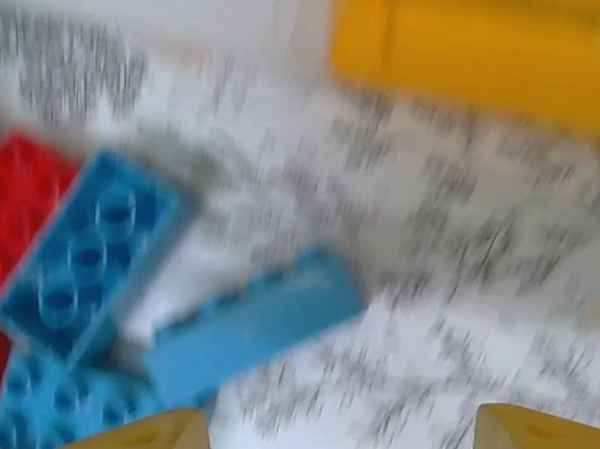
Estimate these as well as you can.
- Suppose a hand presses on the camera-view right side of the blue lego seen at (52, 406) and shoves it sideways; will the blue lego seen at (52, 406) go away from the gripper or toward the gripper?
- Away from the gripper
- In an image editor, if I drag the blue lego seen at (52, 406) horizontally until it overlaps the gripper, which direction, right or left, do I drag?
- Right
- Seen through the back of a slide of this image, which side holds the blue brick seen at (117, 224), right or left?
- Right
